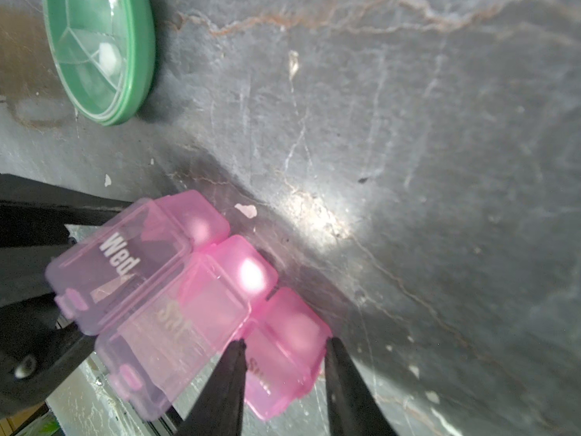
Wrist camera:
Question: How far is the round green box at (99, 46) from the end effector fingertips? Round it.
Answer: 0.15 meters

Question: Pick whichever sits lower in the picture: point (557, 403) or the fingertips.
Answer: point (557, 403)

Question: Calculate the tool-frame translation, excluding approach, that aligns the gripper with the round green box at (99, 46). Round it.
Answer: left: 0.09 meters / up: 0.09 meters

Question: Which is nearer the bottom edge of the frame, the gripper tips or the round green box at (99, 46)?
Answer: the gripper tips

